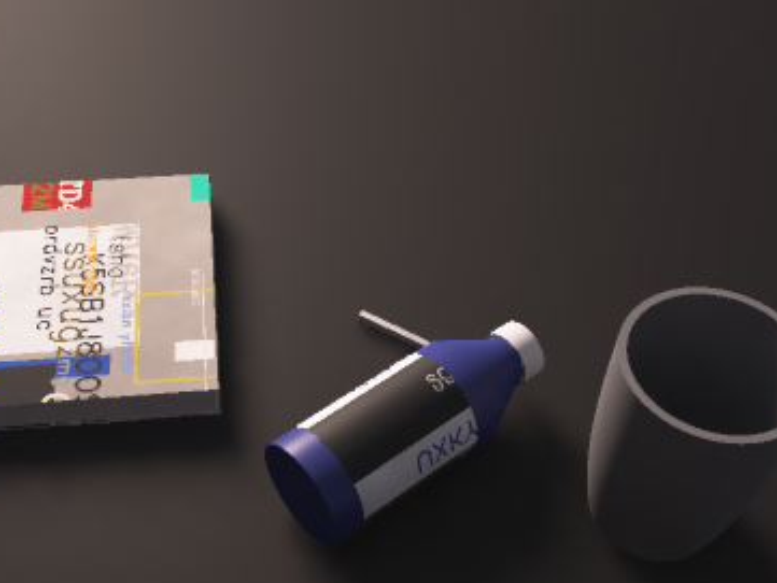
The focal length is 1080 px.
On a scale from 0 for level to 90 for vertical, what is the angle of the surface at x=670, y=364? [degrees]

87 deg.

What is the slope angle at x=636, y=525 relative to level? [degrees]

82 deg.

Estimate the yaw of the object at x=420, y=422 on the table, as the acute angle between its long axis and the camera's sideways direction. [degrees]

40 deg.

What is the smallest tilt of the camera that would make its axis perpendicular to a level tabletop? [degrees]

42 deg.

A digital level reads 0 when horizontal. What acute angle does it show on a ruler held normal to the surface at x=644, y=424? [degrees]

0 deg.

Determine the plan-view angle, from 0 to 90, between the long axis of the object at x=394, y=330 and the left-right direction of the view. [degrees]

30 deg.

